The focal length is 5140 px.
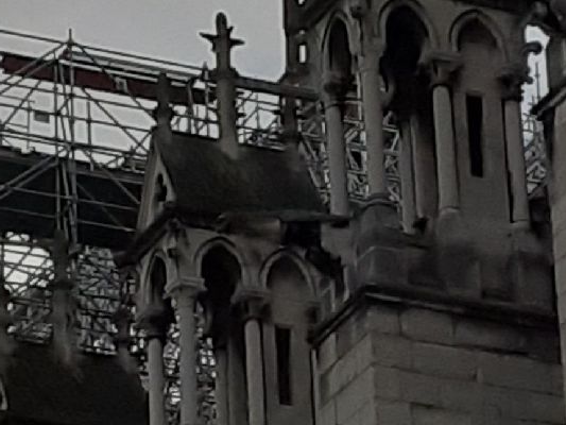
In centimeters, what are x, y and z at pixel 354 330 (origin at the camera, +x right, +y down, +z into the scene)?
(31, 51, 2220)

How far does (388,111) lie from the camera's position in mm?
23261

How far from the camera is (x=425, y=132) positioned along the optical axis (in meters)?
23.0

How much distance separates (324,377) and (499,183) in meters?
1.20

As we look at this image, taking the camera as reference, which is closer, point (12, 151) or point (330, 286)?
point (330, 286)

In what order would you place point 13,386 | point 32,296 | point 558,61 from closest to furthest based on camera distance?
1. point 558,61
2. point 13,386
3. point 32,296

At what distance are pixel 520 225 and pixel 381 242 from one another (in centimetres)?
69

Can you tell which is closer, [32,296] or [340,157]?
[340,157]

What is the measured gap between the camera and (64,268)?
87.5 ft

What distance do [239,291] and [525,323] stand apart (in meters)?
1.86

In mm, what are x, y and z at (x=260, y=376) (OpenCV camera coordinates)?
(-102, 749, 23462)

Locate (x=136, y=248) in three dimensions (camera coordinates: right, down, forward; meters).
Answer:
(-0.69, 0.17, 24.34)

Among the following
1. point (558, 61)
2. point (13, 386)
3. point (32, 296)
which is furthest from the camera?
point (32, 296)

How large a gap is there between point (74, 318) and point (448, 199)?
5.95m

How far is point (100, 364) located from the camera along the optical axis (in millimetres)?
26436

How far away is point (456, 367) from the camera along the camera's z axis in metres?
22.1

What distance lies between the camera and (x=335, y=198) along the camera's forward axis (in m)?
23.8

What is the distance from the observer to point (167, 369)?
28.5 m

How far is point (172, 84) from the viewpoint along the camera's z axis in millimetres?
37311

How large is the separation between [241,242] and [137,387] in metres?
2.50

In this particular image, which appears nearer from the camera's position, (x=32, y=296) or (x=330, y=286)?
(x=330, y=286)

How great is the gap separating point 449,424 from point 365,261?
967 mm

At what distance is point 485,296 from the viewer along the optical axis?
73.2 feet
